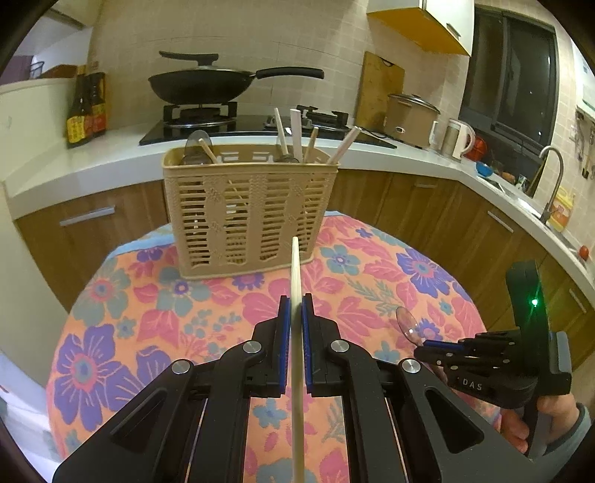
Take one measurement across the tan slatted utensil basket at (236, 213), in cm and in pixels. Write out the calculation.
Actual span ≈ 16.0 cm
Edge pixels: (247, 144), (260, 271)
Span in pixels = √((260 - 247)² + (271 - 144)²) = 128 px
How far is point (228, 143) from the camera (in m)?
0.244
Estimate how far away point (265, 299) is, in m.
0.262
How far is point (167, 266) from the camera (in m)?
0.270
